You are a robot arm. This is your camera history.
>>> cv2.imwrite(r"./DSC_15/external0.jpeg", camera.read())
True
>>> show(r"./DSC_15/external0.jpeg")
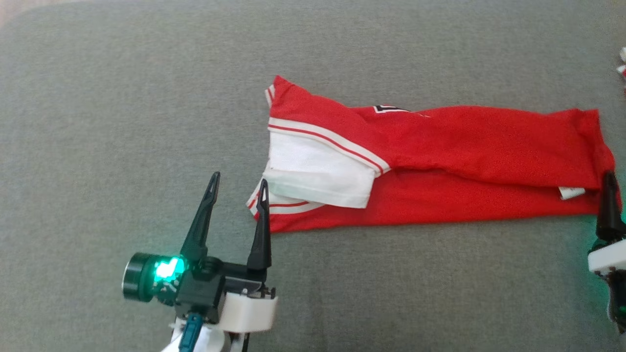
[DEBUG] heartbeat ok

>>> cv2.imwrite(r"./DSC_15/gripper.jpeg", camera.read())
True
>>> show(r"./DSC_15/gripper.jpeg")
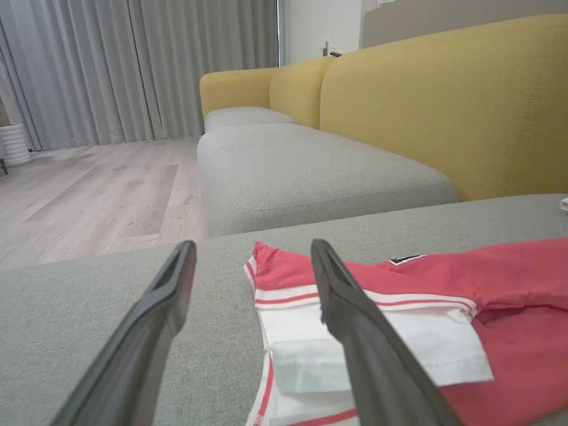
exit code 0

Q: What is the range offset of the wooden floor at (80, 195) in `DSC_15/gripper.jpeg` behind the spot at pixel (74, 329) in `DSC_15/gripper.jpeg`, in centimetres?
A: 139.0
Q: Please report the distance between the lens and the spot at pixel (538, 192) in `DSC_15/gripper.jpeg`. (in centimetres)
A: 67.3
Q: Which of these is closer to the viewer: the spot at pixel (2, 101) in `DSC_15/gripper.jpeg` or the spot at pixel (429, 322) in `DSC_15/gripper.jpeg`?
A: spot at pixel (429, 322) in `DSC_15/gripper.jpeg`
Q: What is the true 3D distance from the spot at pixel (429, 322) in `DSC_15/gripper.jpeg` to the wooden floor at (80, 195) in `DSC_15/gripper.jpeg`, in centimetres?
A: 194.6
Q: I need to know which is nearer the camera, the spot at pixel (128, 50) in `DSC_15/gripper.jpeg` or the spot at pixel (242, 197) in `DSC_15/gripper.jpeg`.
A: spot at pixel (242, 197) in `DSC_15/gripper.jpeg`
